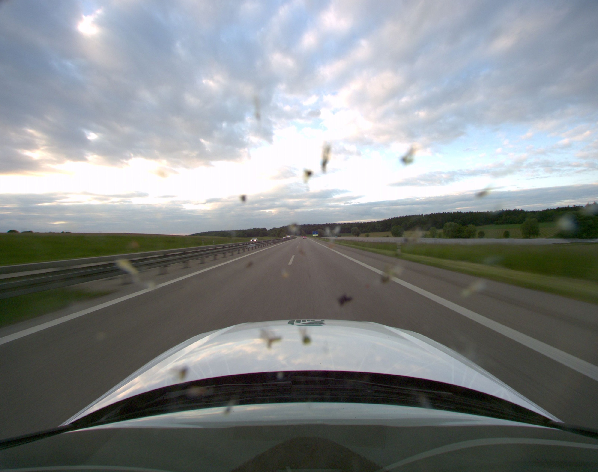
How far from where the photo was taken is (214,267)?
11.6 m

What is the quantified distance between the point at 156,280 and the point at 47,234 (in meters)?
37.8

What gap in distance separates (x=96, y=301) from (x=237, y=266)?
254 inches

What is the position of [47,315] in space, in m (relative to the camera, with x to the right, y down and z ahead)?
(-5.44, 1.69, 4.76)

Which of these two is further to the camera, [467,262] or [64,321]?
[467,262]

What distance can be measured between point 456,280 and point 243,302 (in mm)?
6773

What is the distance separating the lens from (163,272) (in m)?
11.5

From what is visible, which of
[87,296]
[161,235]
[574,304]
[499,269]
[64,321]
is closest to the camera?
[64,321]

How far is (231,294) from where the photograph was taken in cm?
616

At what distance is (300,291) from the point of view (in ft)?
20.8

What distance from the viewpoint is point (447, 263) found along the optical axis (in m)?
10.8

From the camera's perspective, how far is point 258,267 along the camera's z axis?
11.5 meters

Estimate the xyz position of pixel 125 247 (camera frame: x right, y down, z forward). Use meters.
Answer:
(-25.50, 1.78, 32.07)

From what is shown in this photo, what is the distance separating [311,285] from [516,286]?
5888mm

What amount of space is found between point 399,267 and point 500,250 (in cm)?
420

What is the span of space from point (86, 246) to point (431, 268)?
3938 centimetres

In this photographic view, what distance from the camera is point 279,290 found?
6.48 m

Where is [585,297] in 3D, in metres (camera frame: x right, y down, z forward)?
(6.40, 1.40, 5.07)

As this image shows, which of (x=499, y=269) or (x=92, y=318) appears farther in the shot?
(x=499, y=269)

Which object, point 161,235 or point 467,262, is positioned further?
point 161,235

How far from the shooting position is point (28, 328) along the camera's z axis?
12.9 feet

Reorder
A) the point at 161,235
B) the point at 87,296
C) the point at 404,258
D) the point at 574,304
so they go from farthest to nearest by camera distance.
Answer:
the point at 161,235 > the point at 404,258 > the point at 87,296 > the point at 574,304

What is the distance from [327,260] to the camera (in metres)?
14.3
